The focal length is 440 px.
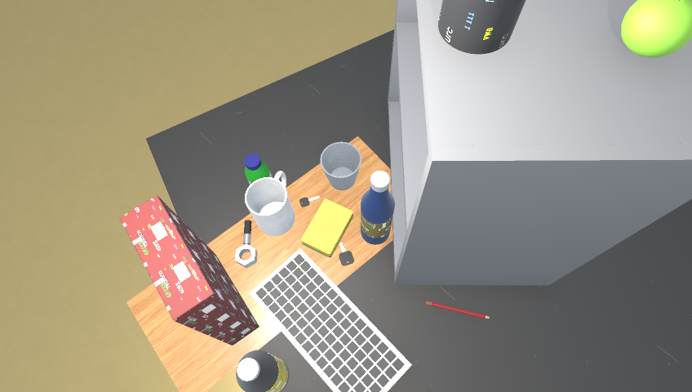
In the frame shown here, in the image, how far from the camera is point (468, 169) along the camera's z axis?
419 mm

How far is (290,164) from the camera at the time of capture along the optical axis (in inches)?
37.91

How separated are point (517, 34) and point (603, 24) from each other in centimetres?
9.5

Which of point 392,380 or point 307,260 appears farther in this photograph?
point 307,260

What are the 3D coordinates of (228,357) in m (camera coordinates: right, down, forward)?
(-0.214, 0.294, 0.795)

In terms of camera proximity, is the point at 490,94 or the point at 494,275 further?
the point at 494,275

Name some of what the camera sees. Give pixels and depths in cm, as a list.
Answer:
- sponge (327,228): 86.7 cm
- keyboard (329,328): 79.7 cm
- bottle (377,210): 73.7 cm
- cup (341,164): 94.3 cm

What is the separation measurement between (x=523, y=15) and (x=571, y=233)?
11.30 inches

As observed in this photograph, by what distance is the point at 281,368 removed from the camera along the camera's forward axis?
28.02 inches

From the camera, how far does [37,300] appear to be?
5.297 ft

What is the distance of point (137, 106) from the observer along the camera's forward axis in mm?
1978

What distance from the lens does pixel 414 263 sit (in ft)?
2.326

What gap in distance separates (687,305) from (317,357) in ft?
2.275

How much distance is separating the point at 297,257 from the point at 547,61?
56.7 cm

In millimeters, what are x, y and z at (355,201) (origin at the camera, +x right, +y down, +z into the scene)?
(20, 11, 920)

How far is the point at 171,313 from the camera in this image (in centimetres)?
55.1

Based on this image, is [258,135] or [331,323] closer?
[331,323]

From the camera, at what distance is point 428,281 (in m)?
0.815
